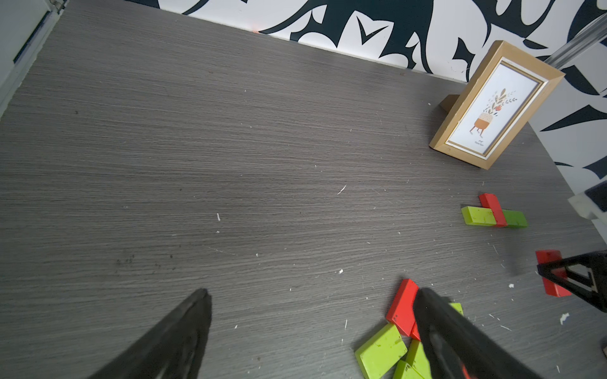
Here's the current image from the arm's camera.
Operator question: how far should I jog the arm left/right and up/down to center on the lime green block @ column 382, row 350?
Answer:
right by 87 millimeters and down by 192 millimeters
Please say distance from gripper finger tip until the red block @ column 399, row 316.
Answer:
~239 millimeters
What's the camera's distance to the lime green block @ column 382, row 350?
Answer:
~250 millimeters
